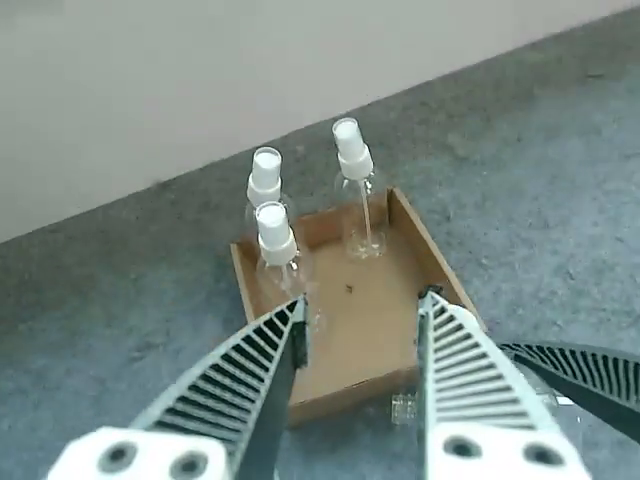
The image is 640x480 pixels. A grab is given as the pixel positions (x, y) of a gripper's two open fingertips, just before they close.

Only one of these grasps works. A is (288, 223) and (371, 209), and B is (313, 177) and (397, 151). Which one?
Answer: B

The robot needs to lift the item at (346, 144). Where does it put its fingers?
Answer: [[316, 165], [393, 155]]

